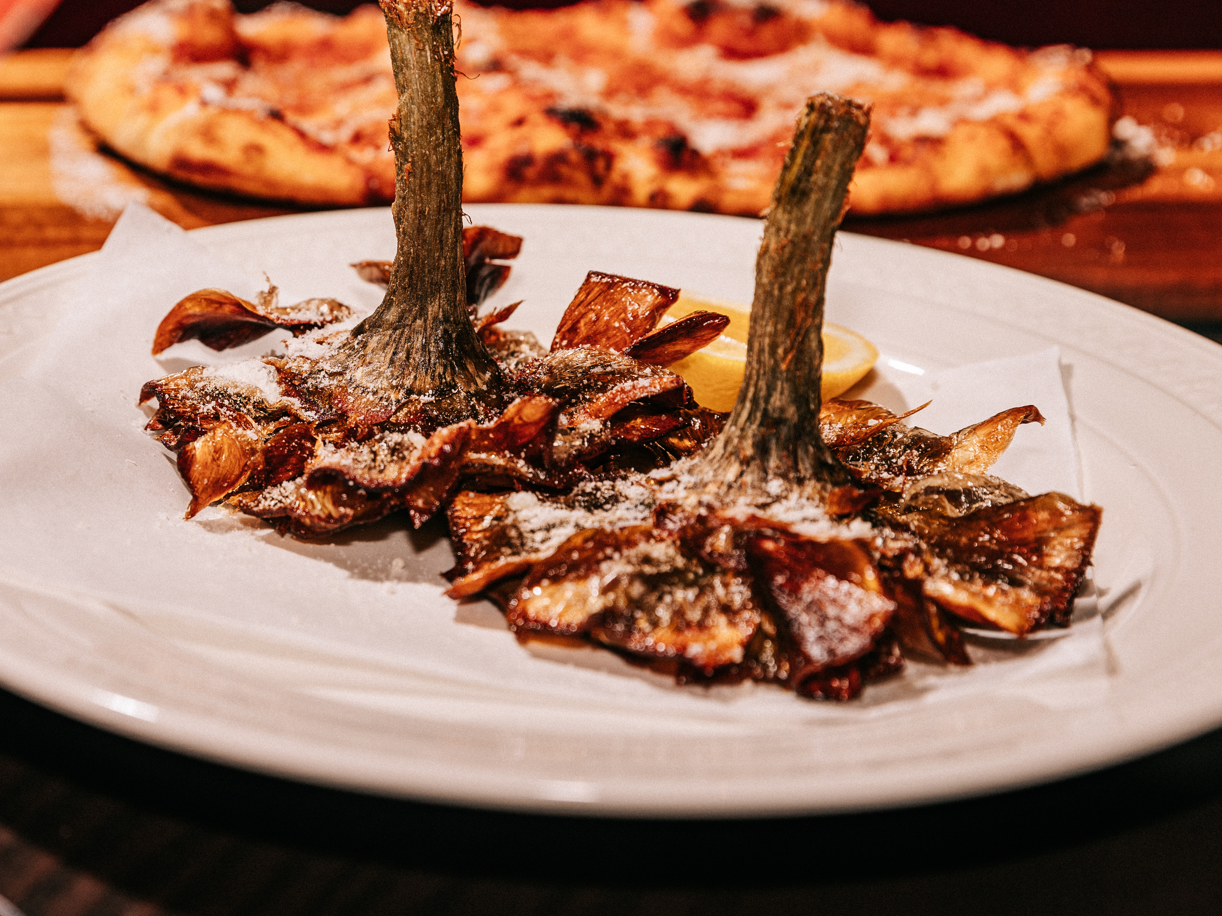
Need depth of the lemon wedge from the camera. Answer in cm.
44.3
From where the camera sits, does pixel (1166, 715) lie nearer than pixel (1206, 401)?
yes
Along the viewing direction, how far away is the crispy artichoke leaf at (925, 448) (cm)?
36.7
What's the z-distance of pixel (584, 629) from the camera (cm)?
31.2
Where along the depth axis is pixel (1186, 707), counting from the camera (cm)?
28.3
How far is the crispy artichoke leaf at (925, 448) away from the lemon wedge at (730, 356) (cm)?
8.2
How far from pixel (1206, 401) is pixel (584, 629) (cm)?
17.7
Tell me the distance between pixel (1166, 715) and pixel (1186, 707). Answer in cm.
0.4
